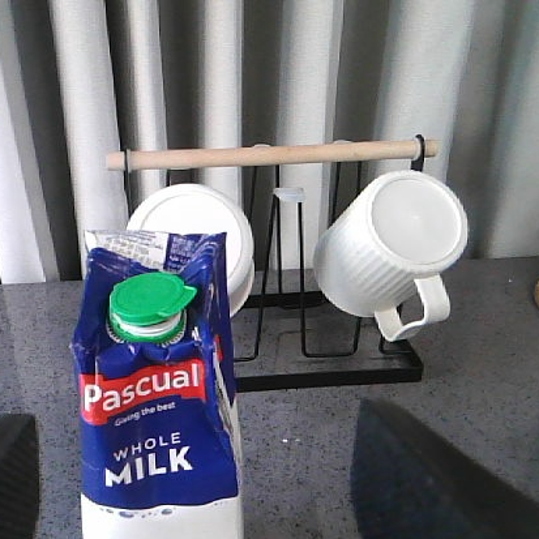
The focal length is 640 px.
<question>Can you tell me whether the green cap located at x=148, y=299 or the cup is smaller in real life? Format: JSON</question>
<answer>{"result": "green cap"}</answer>
<question>Which lateral direction should the green cap located at x=148, y=299 be displaced in so that it is horizontally centred in the frame, the camera remaining stationary? Format: JSON</question>
<answer>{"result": "right"}</answer>
<question>The cup stays put; if you carried the green cap located at x=148, y=299 there, would you move it right or left across the image? Format: JSON</question>
<answer>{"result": "right"}</answer>
